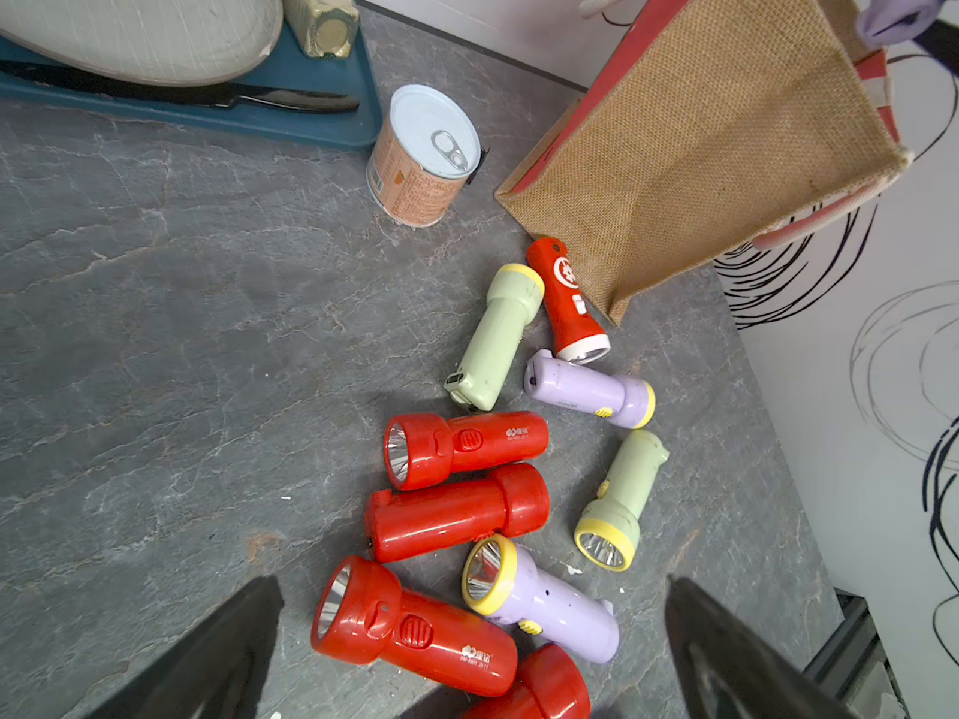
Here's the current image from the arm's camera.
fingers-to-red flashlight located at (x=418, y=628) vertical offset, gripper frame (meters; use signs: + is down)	+0.13
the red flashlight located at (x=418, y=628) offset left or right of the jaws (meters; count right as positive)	-0.03
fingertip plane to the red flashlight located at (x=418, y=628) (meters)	0.07
